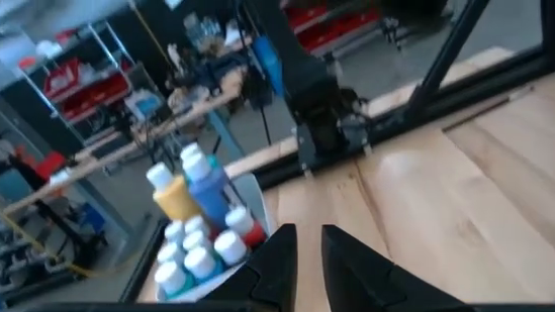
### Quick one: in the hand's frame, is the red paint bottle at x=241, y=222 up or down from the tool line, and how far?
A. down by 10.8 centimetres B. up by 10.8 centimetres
A.

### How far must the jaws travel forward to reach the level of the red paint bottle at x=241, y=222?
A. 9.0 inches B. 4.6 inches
A.

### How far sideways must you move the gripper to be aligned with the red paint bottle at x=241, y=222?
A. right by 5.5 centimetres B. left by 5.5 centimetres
B.

